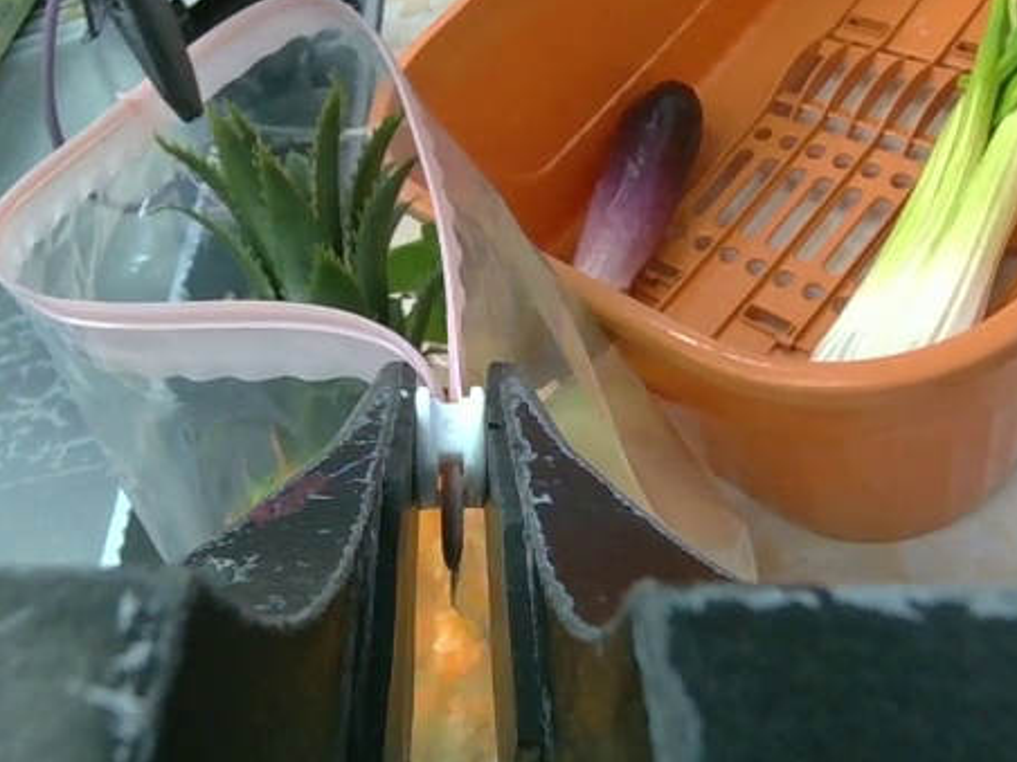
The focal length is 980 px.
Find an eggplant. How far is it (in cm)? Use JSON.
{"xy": [637, 180], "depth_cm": 48.4}
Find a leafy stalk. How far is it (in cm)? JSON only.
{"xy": [970, 198], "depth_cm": 41.0}
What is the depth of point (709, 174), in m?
0.520
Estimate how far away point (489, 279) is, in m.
0.174
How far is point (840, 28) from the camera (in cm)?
55.0
